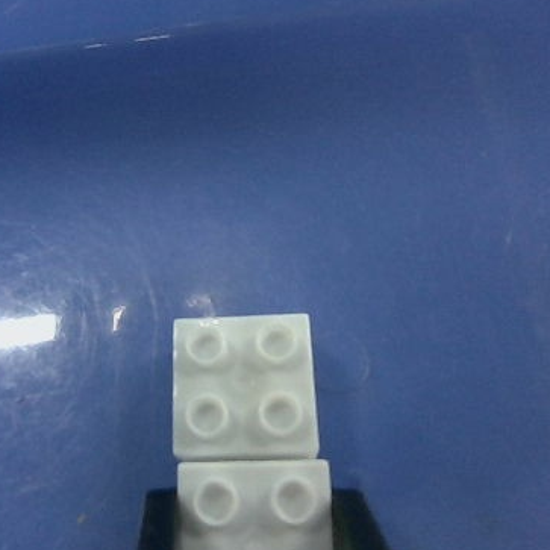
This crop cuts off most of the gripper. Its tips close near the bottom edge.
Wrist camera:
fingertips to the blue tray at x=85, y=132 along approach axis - 6cm
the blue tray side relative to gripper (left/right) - left
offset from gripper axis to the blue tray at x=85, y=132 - 5cm left, 10cm up
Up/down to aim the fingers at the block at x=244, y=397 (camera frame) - up
